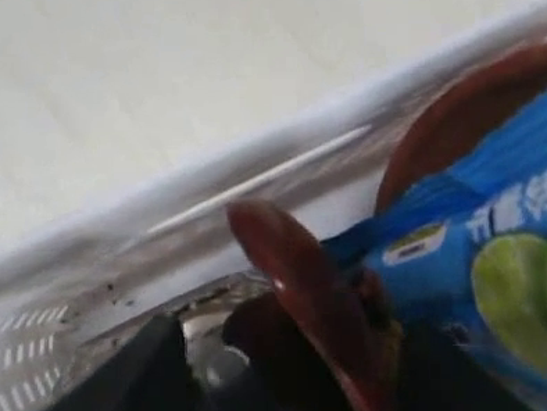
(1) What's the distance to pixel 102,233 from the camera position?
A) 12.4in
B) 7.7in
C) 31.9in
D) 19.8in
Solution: B
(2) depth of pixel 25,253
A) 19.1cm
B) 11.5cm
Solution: A
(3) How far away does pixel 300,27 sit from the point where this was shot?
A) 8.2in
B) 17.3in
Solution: A
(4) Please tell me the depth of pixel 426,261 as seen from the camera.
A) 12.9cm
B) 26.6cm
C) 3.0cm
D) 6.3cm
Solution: A
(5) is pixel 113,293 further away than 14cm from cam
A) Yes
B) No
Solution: A
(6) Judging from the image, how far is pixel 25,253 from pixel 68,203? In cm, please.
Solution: 1.8cm
